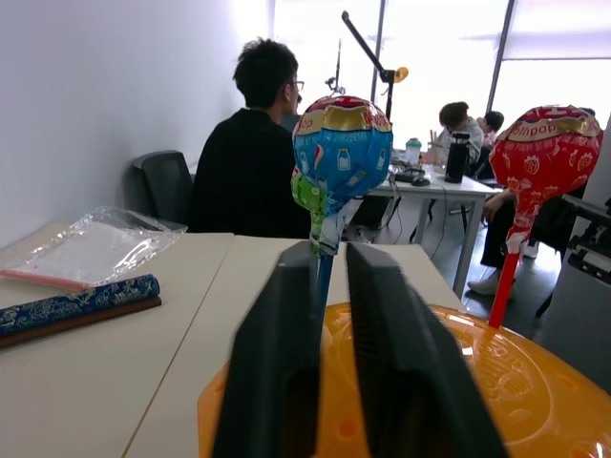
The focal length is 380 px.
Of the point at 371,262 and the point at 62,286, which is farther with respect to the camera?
the point at 62,286

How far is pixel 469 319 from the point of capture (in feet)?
0.596

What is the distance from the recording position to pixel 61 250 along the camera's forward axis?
2.081ft

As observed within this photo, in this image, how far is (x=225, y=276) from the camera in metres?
0.618

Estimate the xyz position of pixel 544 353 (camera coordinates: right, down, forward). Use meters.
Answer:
(0.104, 0.053, 0.161)

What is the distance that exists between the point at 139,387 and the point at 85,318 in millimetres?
165

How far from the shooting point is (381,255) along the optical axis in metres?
0.100

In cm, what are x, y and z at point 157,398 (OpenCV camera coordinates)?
(-13.9, 15.9, 35.4)

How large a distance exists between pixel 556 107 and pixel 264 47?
114.9cm

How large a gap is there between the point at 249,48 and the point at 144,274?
2.797 ft

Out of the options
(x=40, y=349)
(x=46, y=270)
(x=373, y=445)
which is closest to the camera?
(x=373, y=445)

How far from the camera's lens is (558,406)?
0.128 metres

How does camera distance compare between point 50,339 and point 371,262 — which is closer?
point 371,262

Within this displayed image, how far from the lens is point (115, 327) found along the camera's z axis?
0.455 m

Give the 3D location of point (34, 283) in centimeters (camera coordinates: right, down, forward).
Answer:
(-39.6, 7.8, 54.8)

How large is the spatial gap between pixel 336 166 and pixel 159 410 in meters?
0.325

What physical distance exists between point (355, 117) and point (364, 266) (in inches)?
2.04

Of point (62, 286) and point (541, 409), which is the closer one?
point (541, 409)

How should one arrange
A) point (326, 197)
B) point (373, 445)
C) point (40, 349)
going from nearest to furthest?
point (373, 445)
point (326, 197)
point (40, 349)

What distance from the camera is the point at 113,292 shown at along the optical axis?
1.644 ft

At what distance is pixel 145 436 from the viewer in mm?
314

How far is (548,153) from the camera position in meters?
0.141

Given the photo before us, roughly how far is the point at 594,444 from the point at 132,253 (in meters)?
0.662
